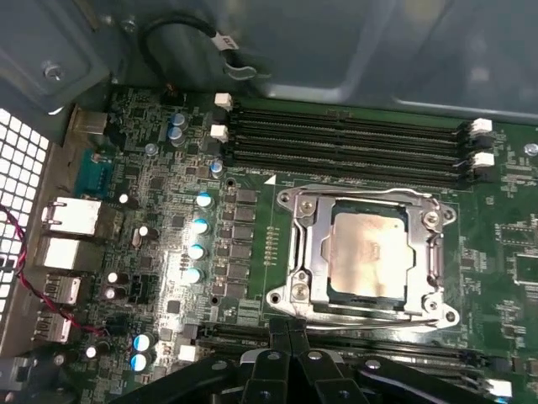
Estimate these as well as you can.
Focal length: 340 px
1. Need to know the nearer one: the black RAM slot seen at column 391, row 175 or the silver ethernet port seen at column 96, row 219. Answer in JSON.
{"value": "silver ethernet port"}
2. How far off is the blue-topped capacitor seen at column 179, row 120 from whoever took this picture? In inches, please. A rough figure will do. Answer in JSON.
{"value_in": 8}
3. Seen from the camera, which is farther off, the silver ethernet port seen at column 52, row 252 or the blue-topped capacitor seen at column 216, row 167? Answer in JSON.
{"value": "blue-topped capacitor"}
